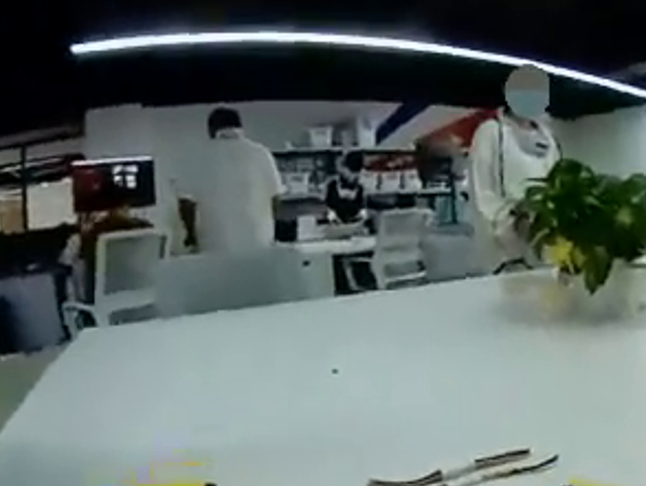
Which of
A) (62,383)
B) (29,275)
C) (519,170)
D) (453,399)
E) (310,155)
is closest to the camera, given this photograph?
(453,399)

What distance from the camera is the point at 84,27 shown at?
11.435 ft

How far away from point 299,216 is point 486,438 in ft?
17.672

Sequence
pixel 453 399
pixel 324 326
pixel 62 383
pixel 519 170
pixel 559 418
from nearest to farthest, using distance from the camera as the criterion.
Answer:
pixel 559 418 < pixel 453 399 < pixel 62 383 < pixel 324 326 < pixel 519 170

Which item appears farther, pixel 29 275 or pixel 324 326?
pixel 29 275

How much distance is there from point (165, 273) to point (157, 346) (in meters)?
0.398

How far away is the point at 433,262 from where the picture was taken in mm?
3078

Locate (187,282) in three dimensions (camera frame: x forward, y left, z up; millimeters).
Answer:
(1285, 388, -107)

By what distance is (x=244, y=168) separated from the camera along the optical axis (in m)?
2.653

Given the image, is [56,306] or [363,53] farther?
[363,53]

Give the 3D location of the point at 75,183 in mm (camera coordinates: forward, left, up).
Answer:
(3003, 1802, 445)

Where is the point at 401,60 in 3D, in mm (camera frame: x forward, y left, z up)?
(5433, -908, 2291)

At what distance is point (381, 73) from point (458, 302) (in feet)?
17.221

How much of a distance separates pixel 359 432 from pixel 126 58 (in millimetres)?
5346

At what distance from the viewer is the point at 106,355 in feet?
2.805

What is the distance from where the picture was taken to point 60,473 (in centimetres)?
39.1

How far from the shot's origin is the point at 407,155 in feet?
20.278

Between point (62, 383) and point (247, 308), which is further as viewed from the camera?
point (247, 308)

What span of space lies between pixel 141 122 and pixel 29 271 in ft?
8.156

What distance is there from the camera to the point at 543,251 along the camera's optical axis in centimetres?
94.3

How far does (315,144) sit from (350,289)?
3122mm

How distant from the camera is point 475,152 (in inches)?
70.27

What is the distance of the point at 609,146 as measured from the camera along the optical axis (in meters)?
5.442
